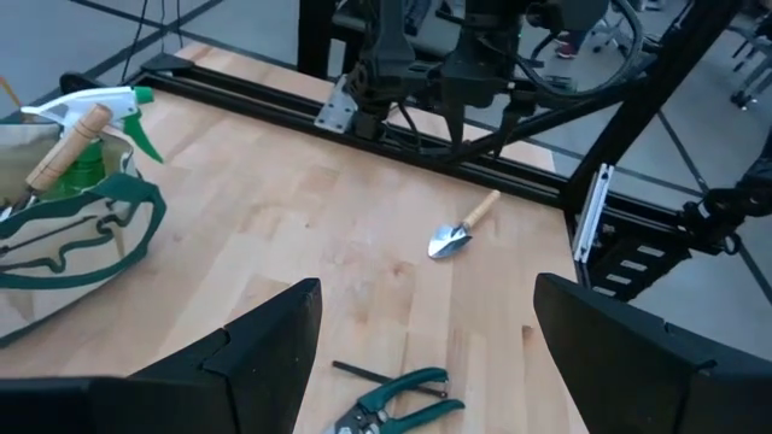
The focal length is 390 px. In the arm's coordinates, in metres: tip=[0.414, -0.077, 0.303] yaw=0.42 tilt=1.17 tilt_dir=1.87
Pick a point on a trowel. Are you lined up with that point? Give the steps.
Trowel: pixel (451, 236)
Spot straight below the gripper: below the picture
Gap right in the picture ≈ 0.154 m
Gap up in the picture ≈ 0.317 m
Picture right, in the arm's axes = (cos(yaw), sin(yaw)) = (cos(0.42), sin(0.42)) = (0.913, 0.408)
Picture up, in the arm's axes = (-sin(yaw), cos(yaw)) = (-0.408, 0.913)
Move = gap right · picture right + gap up · picture up = 0.154 · (0.913, 0.408) + 0.317 · (-0.408, 0.913) = (0.011, 0.352) m
Target = tip + move = (0.414, -0.077) + (0.011, 0.352) = (0.425, 0.275) m
Length of the move = √(0.011² + 0.352²) = 0.352 m
Lined up (within 0.02 m)? 0.352 ≥ 0.02, so no
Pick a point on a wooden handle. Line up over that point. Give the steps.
Wooden handle: pixel (65, 151)
Spot straight below the gripper: below the picture
Gap right in the picture ≈ -0.240 m
Gap up in the picture ≈ 0.199 m
Picture right, in the arm's axes = (cos(yaw), sin(yaw)) = (cos(0.42), sin(0.42)) = (0.913, 0.408)
Picture up, in the arm's axes = (-sin(yaw), cos(yaw)) = (-0.408, 0.913)
Move = gap right · picture right + gap up · picture up = -0.240 · (0.913, 0.408) + 0.199 · (-0.408, 0.913) = (-0.300, 0.084) m
Target = tip + move = (0.414, -0.077) + (-0.300, 0.084) = (0.114, 0.007) m
Length of the move = √((-0.300)² + 0.084²) = 0.312 m
Already lined up (within 0.02 m)? 0.312 ≥ 0.02, so no
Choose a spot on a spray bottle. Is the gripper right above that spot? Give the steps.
Spray bottle: pixel (122, 100)
Spot straight below the gripper: below the picture
Gap right in the picture ≈ -0.217 m
Gap up in the picture ≈ 0.251 m
Picture right, in the arm's axes = (cos(yaw), sin(yaw)) = (cos(0.42), sin(0.42)) = (0.913, 0.408)
Picture up, in the arm's axes = (-sin(yaw), cos(yaw)) = (-0.408, 0.913)
Move = gap right · picture right + gap up · picture up = -0.217 · (0.913, 0.408) + 0.251 · (-0.408, 0.913) = (-0.301, 0.141) m
Target = tip + move = (0.414, -0.077) + (-0.301, 0.141) = (0.113, 0.064) m
Length of the move = √((-0.301)² + 0.141²) = 0.332 m
Lined up (within 0.02 m)? 0.332 ≥ 0.02, so no
